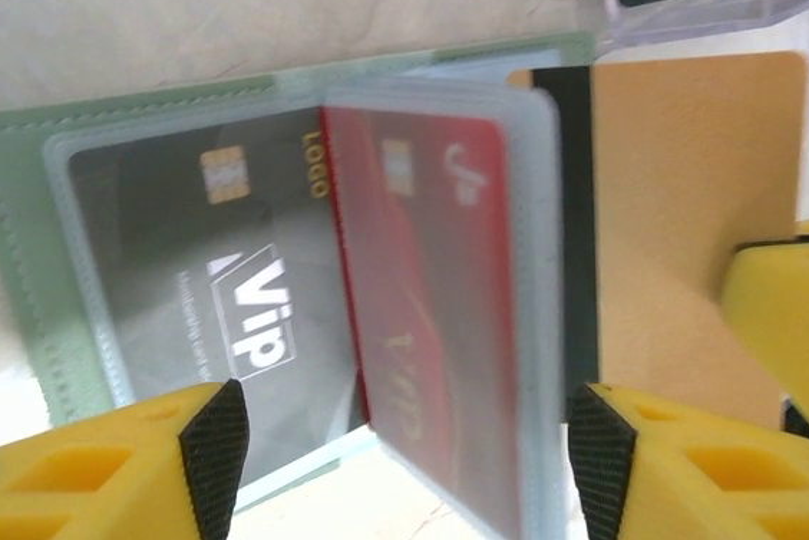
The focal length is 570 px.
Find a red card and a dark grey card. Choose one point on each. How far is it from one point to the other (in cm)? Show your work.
Red card: at (433, 285), depth ≈ 11.3 cm
Dark grey card: at (225, 285), depth ≈ 12.3 cm
Offset in the image plane ≈ 4.5 cm
Depth offset = 12.3 - 11.3 = 1.0 cm
Total distance = √(offset in the image plane² + depth offset²) = √(4.5² + 1.0²) = 4.6 cm
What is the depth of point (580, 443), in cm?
8.8
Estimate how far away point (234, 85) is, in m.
0.122
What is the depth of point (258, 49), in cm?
12.4
